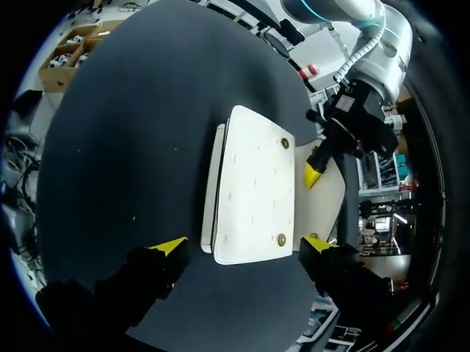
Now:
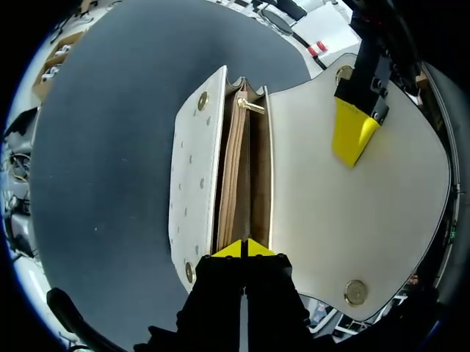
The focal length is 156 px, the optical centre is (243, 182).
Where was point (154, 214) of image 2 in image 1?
[202, 206]
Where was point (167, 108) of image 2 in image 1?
[214, 112]
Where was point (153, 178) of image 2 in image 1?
[203, 172]
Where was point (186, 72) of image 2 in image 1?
[226, 85]
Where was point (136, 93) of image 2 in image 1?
[187, 92]
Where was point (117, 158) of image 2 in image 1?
[168, 146]
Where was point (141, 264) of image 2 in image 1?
hidden
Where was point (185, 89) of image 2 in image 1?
[227, 99]
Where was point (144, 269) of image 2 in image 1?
hidden
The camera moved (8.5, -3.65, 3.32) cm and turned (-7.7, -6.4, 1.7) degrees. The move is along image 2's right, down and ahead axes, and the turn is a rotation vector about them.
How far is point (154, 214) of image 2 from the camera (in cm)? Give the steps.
Same point in image 1: (202, 206)
Lens distortion: too large to triangulate
Estimated depth ≈ 17.8 cm
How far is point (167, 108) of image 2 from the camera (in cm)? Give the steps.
Same point in image 1: (214, 112)
Lens distortion: too large to triangulate
Estimated depth ≈ 18.8 cm
